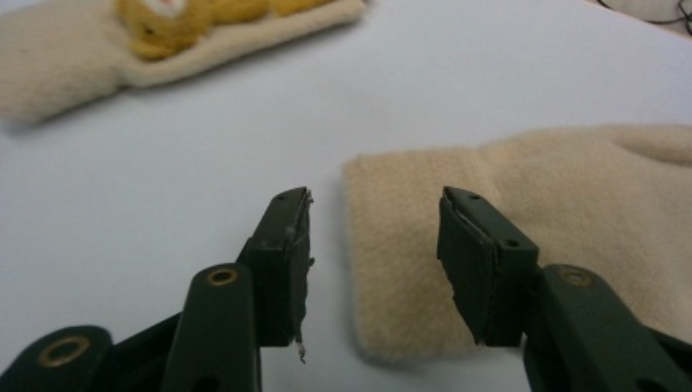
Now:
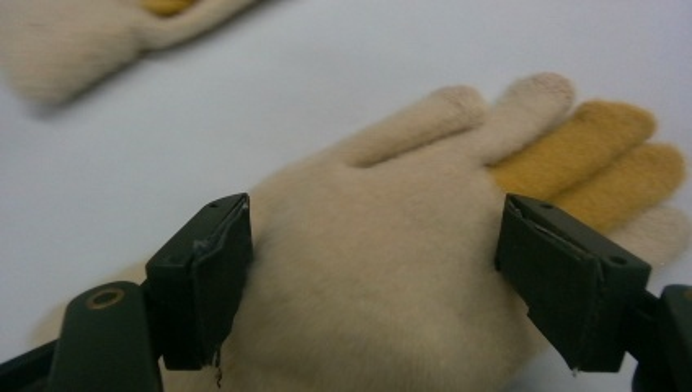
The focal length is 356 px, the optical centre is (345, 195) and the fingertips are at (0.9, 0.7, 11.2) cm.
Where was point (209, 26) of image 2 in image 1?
[189, 75]
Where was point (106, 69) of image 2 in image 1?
[83, 99]
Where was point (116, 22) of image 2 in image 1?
[99, 59]
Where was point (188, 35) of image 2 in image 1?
[167, 79]
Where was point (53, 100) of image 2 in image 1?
[24, 121]
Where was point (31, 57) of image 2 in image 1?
[11, 81]
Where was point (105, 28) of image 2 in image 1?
[87, 64]
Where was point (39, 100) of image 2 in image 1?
[11, 120]
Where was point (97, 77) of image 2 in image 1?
[71, 105]
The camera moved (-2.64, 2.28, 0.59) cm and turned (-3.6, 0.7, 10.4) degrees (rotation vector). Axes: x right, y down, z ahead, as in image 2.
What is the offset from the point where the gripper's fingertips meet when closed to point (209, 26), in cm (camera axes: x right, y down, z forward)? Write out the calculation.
In image 1: (189, 75)
Lens distortion: small
Without the rotation = (189, 75) rotated by (3.6, -0.7, -10.4) degrees = (159, 81)
Disparity in y = 81 − 26 = 55 px
Pixels from centre = 81 − 195 = -114 px
Depth = (focal length × move down − pixels from centre × move ahead) / disparity = (356 × 2.28 − (-114) × 0.59) / 55 = (811.68 − (-67.26)) / 55 = 878.94 / 55 = 16.0 cm
Right of the camera = (x − centre x) × depth / focal length = (209 − 345) × 16.0 / 356 = -6.1 cm
Down from the camera = (y − centre y) × depth / focal length = (26 − 195) × 16.0 / 356 = -7.6 cm
Offset = (right, down, depth) − fingertips = (-6.1, -7.6, 16.0) − (0.9, 0.7, 11.2) = (-7.0, -8.3, 4.8) cm
Is that point where the fingertips would close? no
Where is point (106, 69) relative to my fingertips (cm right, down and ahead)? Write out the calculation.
In image 1: (83, 99)
Lens distortion: small
Without the rotation = (83, 99) rotated by (3.6, -0.7, -10.4) degrees = (57, 125)
Disparity in y = 125 − 69 = 56 px
Pixels from centre = 125 − 195 = -70 px
Depth = (focal length × move down − pixels from centre × move ahead) / disparity = (356 × 2.28 − (-70) × 0.59) / 56 = (811.68 − (-41.3)) / 56 = 852.98 / 56 = 15.2 cm
Right of the camera = (x − centre x) × depth / focal length = (106 − 345) × 15.2 / 356 = -10.2 cm
Down from the camera = (y − centre y) × depth / focal length = (69 − 195) × 15.2 / 356 = -5.4 cm
Offset = (right, down, depth) − fingertips = (-10.2, -5.4, 15.2) − (0.9, 0.7, 11.2) = (-11.1, -6.1, 4.0) cm
Is that point where the fingertips would close? no
